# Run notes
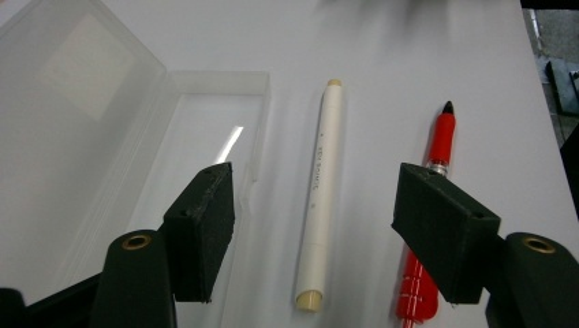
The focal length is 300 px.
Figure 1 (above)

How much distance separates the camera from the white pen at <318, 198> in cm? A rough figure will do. Looks like 16 centimeters.
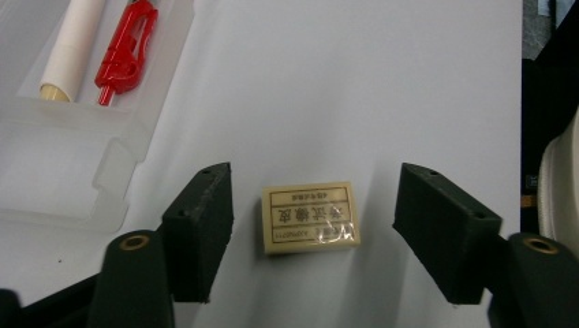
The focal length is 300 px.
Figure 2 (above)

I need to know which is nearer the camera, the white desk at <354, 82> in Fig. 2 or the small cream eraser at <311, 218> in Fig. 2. I'd say the small cream eraser.
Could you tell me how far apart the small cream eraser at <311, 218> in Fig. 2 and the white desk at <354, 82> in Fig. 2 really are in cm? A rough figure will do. Straight line: 7 centimeters.
